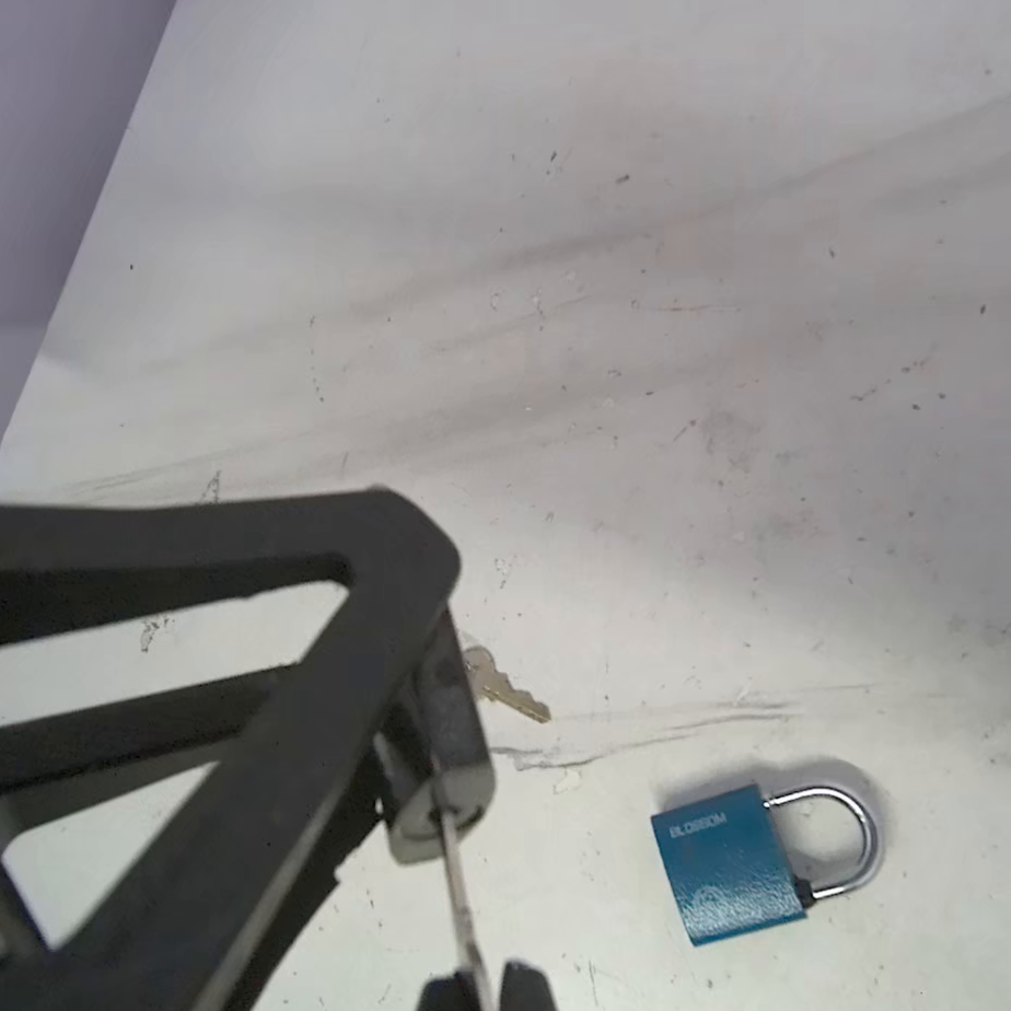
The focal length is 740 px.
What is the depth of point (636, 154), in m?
0.293
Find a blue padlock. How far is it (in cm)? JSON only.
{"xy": [741, 891], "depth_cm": 21.7}
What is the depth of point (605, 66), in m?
0.307
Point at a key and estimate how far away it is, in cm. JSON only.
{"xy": [529, 704], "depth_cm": 27.1}
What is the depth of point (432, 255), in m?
0.329
